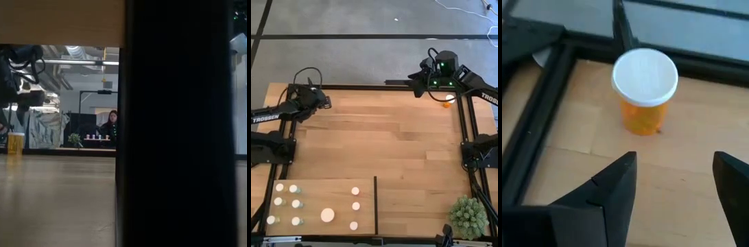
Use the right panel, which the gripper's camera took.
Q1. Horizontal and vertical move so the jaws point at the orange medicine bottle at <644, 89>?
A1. Left by 0.016m, then up by 0.027m.

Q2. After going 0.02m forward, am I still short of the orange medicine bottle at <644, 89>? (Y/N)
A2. Y.

